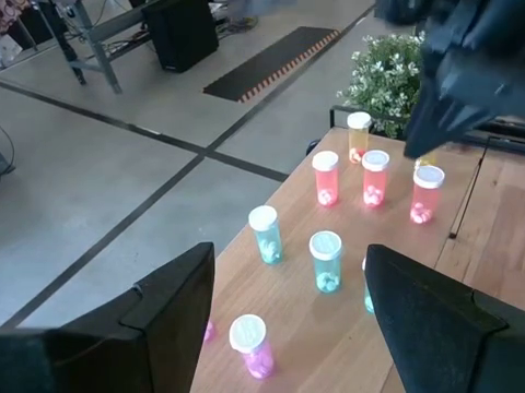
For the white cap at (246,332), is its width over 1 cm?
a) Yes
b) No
a
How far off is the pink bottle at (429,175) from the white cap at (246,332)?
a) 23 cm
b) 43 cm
a
